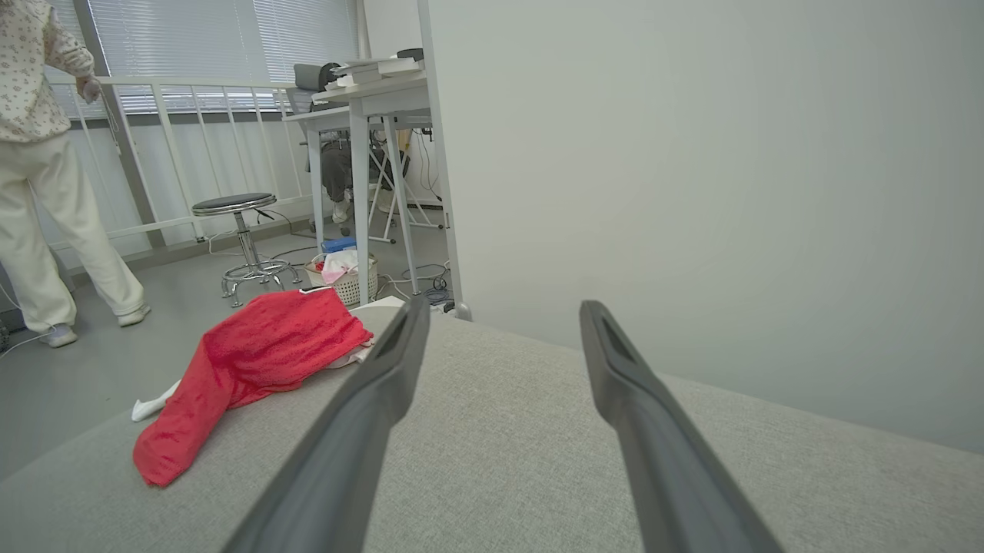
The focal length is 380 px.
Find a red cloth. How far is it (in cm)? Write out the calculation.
Pixel: (295, 329)
Edges: (205, 334), (254, 401)
Size in pixels = √((254 − 205)² + (401 − 334)²) = 83 px
Actual size ≈ 8.7 cm
Depth = focal length × actual size ÷ size in pixels = 380 × 8.7 ÷ 83 = 39.8 cm
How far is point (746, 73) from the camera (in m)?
0.433
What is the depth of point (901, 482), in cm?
24.5
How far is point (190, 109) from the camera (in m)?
2.393
